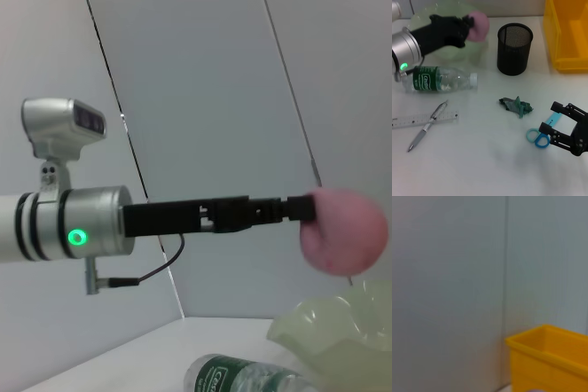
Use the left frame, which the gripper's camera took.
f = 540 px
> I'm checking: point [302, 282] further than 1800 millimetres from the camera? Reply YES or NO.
NO
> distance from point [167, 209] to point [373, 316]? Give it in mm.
Close to 295 millimetres.
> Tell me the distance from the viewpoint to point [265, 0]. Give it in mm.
Roughly 673 millimetres from the viewpoint.
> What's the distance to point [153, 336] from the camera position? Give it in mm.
Roughly 913 millimetres.
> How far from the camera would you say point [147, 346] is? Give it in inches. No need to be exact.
Around 34 inches.
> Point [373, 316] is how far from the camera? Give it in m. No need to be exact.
About 0.59 metres from the camera.
